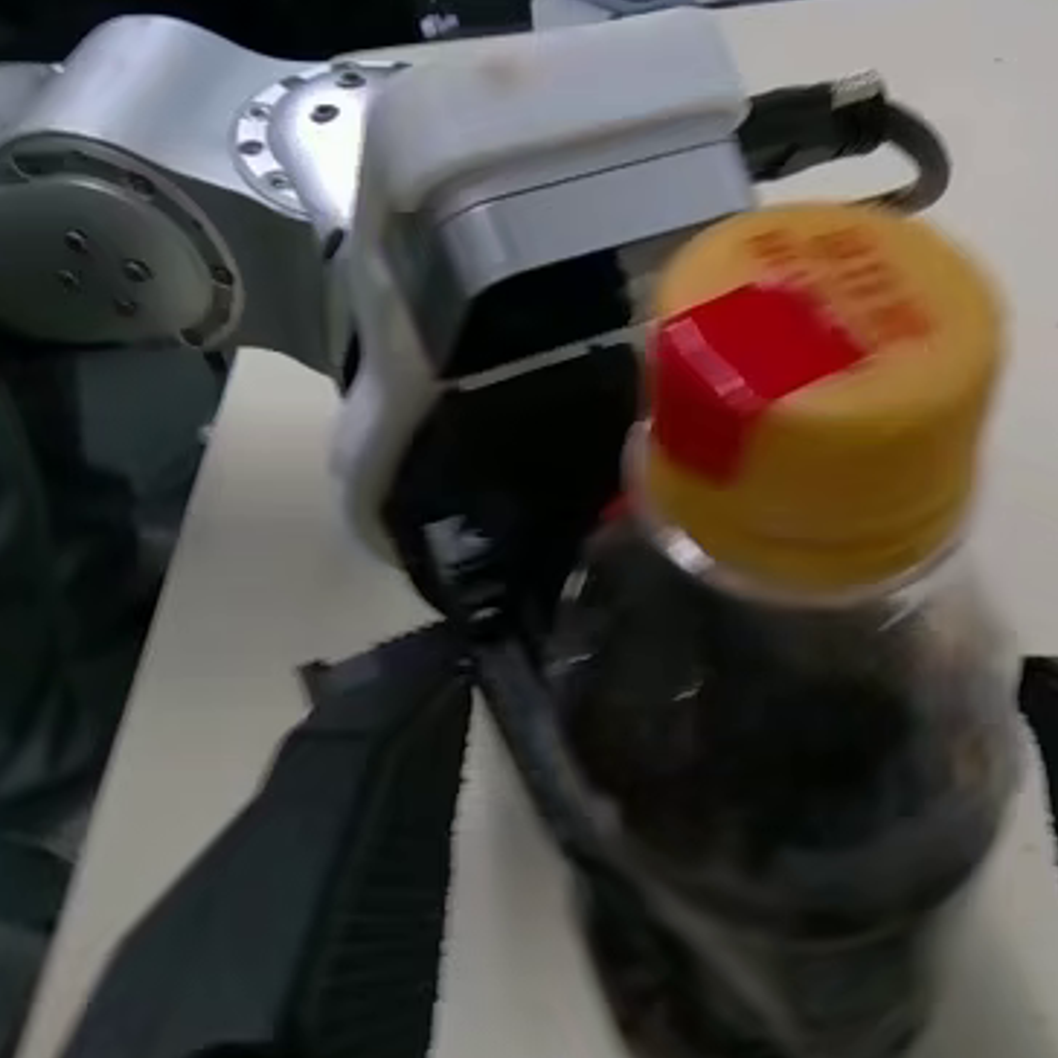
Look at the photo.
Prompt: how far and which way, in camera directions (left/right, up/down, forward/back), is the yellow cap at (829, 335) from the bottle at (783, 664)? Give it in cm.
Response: Right 0.1 centimetres, then up 2.5 centimetres, then back 1.7 centimetres.

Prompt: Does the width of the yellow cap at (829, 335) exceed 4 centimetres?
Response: No.

